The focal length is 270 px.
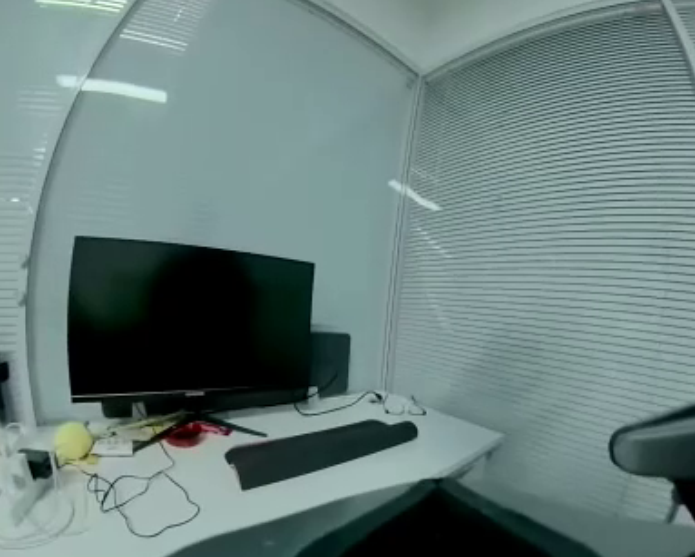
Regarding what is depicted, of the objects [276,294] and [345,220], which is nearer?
[276,294]

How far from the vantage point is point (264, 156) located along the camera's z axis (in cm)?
97.1

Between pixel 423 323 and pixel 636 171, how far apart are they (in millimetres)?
909

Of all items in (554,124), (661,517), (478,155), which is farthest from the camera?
(478,155)

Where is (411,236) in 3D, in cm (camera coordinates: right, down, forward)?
(27.3, -19.2, 121.5)

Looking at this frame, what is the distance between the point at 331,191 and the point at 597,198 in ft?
3.010

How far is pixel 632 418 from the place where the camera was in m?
0.383

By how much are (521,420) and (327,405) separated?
67.2cm

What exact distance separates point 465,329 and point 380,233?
1.859ft

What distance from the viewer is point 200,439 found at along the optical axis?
608 millimetres

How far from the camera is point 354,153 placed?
1.168m

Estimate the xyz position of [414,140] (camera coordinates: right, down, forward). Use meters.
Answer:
(0.295, -0.691, 1.314)

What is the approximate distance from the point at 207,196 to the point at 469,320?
0.945 meters

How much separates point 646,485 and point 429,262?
1.072 m

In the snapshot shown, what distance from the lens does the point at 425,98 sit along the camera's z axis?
1324 mm

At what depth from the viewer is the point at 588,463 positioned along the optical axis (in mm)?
435

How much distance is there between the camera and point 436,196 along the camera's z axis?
1133mm

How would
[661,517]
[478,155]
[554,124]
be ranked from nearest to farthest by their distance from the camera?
[661,517] < [554,124] < [478,155]

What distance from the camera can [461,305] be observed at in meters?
0.926

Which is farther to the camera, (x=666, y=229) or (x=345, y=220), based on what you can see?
(x=345, y=220)

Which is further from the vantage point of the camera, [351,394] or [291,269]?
[351,394]

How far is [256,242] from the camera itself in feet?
3.108

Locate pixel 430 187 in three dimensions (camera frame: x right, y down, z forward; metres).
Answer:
(0.344, -0.408, 1.169)
